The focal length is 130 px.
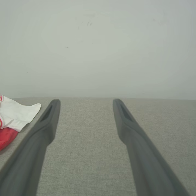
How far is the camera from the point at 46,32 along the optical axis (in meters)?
0.561

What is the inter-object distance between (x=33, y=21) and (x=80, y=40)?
0.720 feet

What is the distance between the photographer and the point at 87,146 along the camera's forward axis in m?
0.278

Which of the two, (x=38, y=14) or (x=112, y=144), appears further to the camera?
(x=38, y=14)

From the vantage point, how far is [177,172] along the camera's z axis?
23.0 cm

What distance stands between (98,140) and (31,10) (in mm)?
584

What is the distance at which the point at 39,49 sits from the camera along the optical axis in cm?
59.3

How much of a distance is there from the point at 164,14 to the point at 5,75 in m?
0.792

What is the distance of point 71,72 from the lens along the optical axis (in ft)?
2.101

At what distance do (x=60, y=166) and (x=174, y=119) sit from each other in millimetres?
308

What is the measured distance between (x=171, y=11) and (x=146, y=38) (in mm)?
134

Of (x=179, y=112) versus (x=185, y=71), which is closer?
(x=179, y=112)

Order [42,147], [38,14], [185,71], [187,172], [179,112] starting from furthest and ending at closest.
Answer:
[185,71] → [38,14] → [179,112] → [187,172] → [42,147]

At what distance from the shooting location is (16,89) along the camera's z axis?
2.254ft

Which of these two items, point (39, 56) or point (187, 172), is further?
point (39, 56)

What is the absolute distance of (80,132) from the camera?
1.021 feet

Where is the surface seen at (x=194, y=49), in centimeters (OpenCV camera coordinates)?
(42.8, -21.8, 59.3)

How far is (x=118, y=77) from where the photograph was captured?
65.3 centimetres

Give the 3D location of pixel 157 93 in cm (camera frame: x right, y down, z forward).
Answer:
(30.3, -2.3, 69.3)

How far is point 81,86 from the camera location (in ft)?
2.214

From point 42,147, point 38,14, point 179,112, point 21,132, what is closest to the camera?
point 42,147

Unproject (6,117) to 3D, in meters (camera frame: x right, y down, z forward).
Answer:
(-0.227, 0.048, 0.317)

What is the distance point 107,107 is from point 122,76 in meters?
0.277
